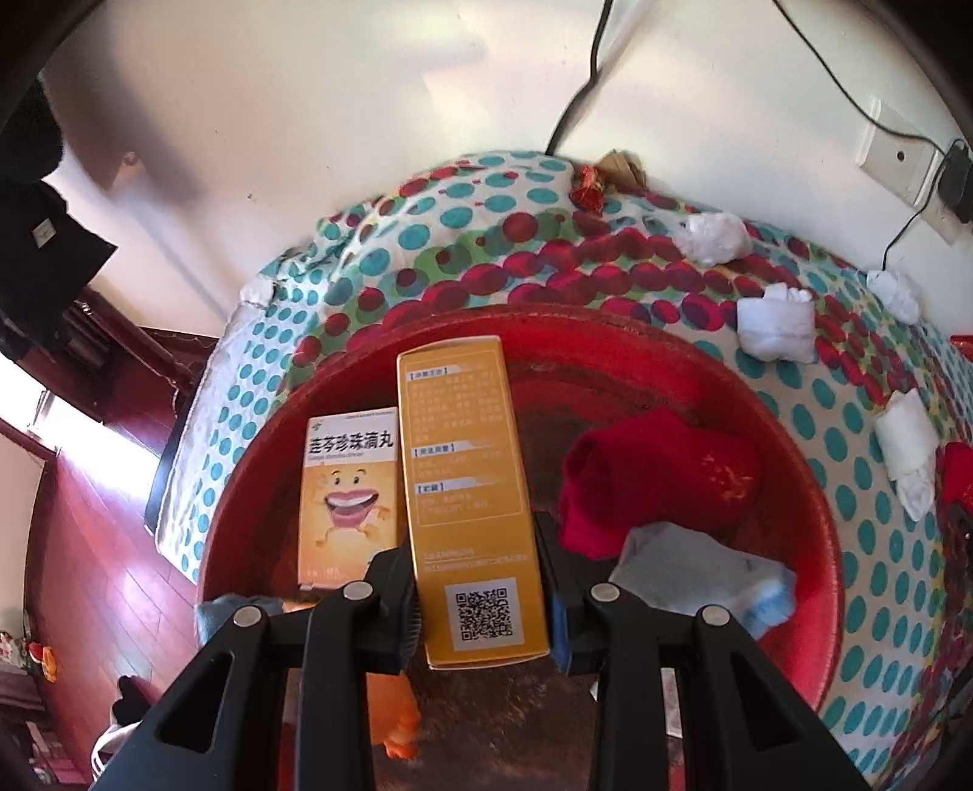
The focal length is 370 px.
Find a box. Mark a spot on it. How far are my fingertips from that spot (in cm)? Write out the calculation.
Where the fingertips would meet: pixel (480, 518), depth: about 13.1 cm
Box: pixel (474, 553), depth: about 8.7 cm
Forward = object depth - fingertip depth = 8.7 - 13.1 = -4.4 cm
Right of the fingertips: about -0.1 cm
Down from the fingertips: about -0.3 cm
Total distance = sqrt(forward^2 + right^2 + down^2) = sqrt((-4.4)^2 + (-0.1)^2 + (-0.3)^2) = 4.4 cm
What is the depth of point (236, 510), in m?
0.16
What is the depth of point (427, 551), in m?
0.09
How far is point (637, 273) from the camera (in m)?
0.24
